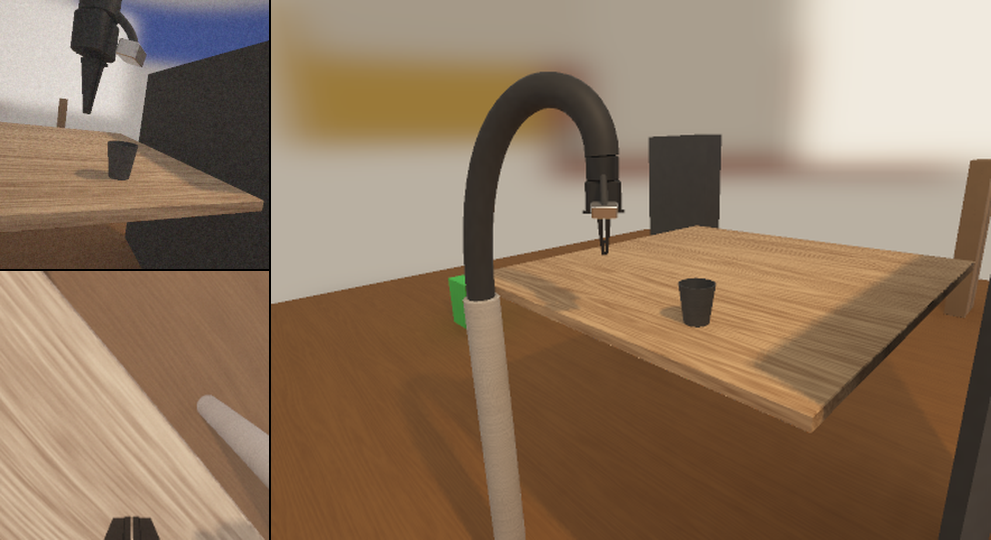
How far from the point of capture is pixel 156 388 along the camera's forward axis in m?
1.18

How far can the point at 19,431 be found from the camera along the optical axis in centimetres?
26.2

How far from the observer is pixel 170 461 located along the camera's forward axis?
27.1cm

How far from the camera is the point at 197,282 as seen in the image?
1094 millimetres

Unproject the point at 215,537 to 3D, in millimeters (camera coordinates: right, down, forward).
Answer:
(84, 138, 292)

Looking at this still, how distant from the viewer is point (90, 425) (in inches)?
10.32

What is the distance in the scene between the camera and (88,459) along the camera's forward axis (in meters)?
0.27

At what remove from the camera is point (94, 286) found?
109.0 cm

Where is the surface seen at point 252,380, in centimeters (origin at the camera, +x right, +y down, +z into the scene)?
(47.8, -10.2, 118.2)

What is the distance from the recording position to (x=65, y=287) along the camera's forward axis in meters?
1.09

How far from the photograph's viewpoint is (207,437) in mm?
1228
